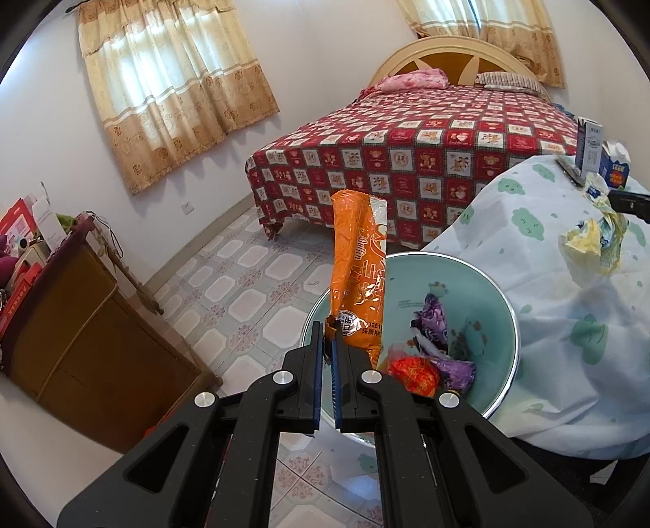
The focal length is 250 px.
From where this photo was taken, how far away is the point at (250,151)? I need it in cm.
204.0
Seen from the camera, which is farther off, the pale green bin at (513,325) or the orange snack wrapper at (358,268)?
pale green bin
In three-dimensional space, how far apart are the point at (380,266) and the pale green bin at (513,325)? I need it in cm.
15.1
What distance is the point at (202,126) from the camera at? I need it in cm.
155.1
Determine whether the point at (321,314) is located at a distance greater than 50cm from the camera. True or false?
False.
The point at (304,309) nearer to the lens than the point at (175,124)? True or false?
True.
